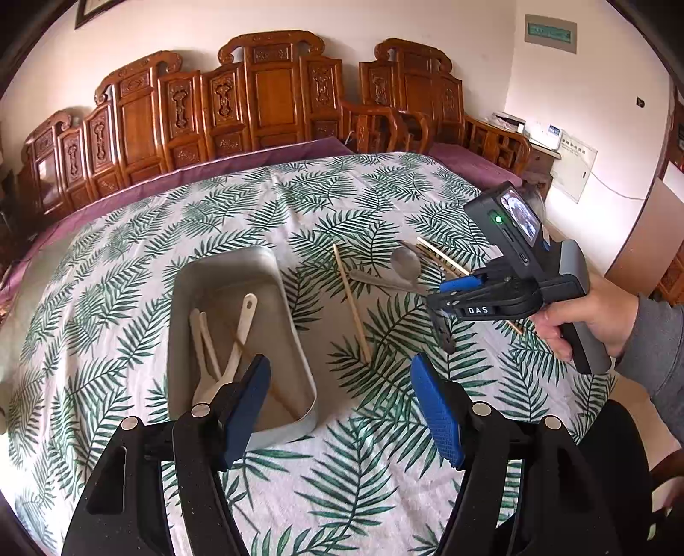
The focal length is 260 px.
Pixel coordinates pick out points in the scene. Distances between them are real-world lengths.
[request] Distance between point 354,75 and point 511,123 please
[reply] Roughly 114.8 centimeters in a straight line.
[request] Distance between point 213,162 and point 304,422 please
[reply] Roughly 120.0 centimeters in a straight line.
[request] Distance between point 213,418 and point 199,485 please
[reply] Roughly 2.9 centimeters in a straight line.
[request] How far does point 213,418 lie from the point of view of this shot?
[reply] It's 7.2 centimeters away.
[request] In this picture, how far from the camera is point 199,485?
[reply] About 4.5 centimeters from the camera.
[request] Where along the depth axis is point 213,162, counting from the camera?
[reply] It's 99.5 centimeters away.
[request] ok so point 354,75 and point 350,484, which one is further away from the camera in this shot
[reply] Point 354,75 is the more distant one.
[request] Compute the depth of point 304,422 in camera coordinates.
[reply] Maybe 17.7 centimeters.
